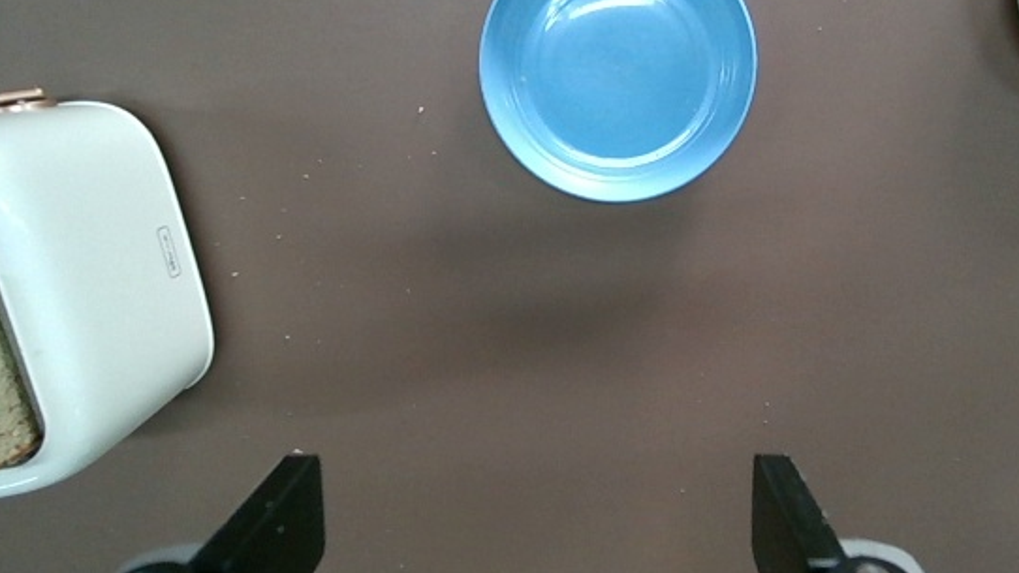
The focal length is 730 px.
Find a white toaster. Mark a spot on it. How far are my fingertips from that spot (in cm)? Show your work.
Where the fingertips would meet: pixel (541, 469), depth ≈ 16.4 cm
White toaster: pixel (85, 250), depth ≈ 44.1 cm
Ahead = object depth - fingertip depth = 44.1 - 16.4 = 27.7 cm
Right of the fingertips ≈ -29.6 cm
Down from the fingertips ≈ -2.8 cm
Distance = √(ahead² + right² + down²) = √(27.7² + (-29.6)² + (-2.8)²) = 40.6 cm
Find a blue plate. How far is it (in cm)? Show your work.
Position in the image: (615, 40)
Opposite edges: (480, 61), (756, 61)
Apparent span = 756 - 480 = 276 px
Actual span ≈ 19.7 cm
Distance = focal length × actual span / apparent span = 730 × 19.7 / 276 = 52.1 cm
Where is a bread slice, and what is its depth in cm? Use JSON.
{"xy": [10, 434], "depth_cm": 40.5}
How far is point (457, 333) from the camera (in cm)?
58.3
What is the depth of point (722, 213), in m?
0.566
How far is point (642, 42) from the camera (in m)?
0.534
